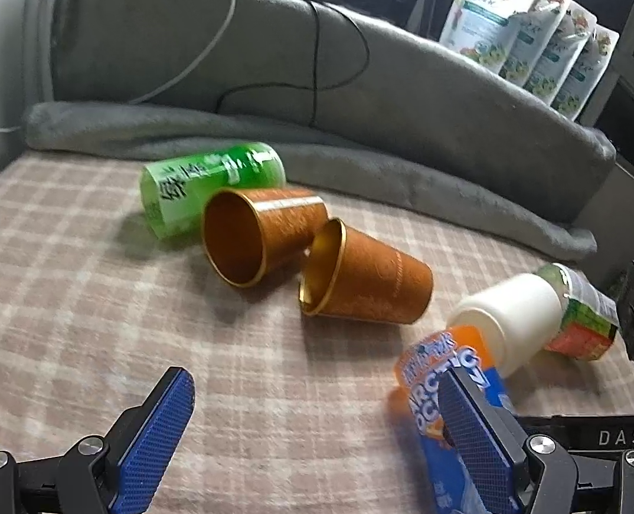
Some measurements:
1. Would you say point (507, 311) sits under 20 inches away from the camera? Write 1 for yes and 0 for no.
1
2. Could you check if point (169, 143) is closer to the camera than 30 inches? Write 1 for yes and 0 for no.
1
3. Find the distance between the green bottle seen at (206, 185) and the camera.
The depth of the green bottle seen at (206, 185) is 10.4 inches.
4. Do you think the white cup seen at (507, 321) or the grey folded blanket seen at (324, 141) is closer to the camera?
From the camera's viewpoint, the closer of the white cup seen at (507, 321) and the grey folded blanket seen at (324, 141) is the white cup.
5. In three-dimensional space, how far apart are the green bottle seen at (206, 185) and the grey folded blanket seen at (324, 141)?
The actual distance between the green bottle seen at (206, 185) and the grey folded blanket seen at (324, 141) is close to 7.1 inches.
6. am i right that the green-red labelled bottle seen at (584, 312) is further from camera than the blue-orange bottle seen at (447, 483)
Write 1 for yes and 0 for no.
1
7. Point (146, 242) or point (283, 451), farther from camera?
Out of point (146, 242) and point (283, 451), the one further from the camera is point (146, 242).
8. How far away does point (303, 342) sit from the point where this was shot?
The estimated depth of point (303, 342) from the camera is 9.7 inches.
